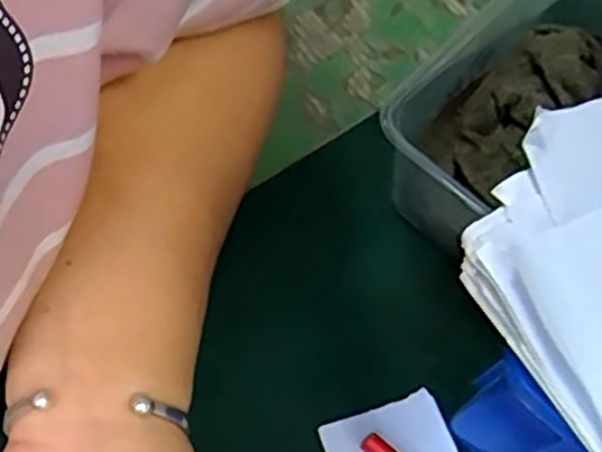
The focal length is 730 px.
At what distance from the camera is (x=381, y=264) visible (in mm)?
358

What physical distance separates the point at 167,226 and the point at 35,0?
3.77 inches

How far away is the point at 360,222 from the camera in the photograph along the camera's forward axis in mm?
363

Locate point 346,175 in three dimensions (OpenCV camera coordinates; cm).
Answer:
(2.0, -2.3, 36.6)

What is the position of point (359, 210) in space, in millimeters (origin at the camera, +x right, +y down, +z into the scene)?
(25, -6, 364)

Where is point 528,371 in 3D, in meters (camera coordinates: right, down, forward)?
(0.068, 0.046, 0.237)

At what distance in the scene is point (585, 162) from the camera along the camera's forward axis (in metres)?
0.26

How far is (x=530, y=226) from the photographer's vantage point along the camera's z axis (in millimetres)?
249

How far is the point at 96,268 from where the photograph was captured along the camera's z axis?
9.06 inches

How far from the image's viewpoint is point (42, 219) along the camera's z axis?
20.3cm

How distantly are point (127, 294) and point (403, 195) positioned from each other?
0.571 ft

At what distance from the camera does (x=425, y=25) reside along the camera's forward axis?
1.64 metres

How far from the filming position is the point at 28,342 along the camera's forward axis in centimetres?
22.1

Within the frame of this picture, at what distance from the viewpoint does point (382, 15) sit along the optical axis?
64.07 inches
